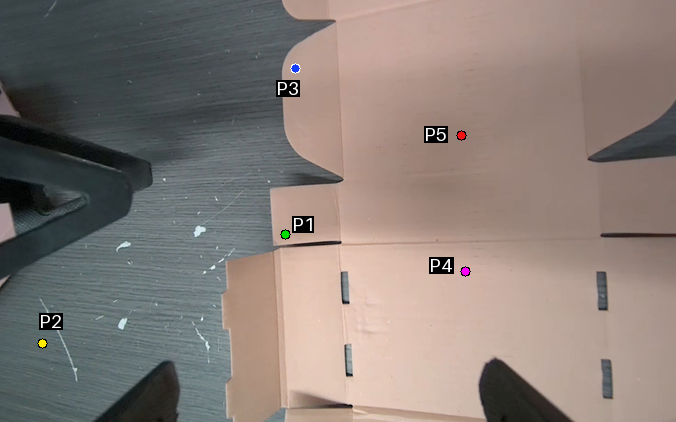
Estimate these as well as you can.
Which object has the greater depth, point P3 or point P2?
point P2
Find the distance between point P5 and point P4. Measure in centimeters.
7.7
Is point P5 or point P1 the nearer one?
point P5
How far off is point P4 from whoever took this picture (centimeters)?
19.0
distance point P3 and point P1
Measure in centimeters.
10.9
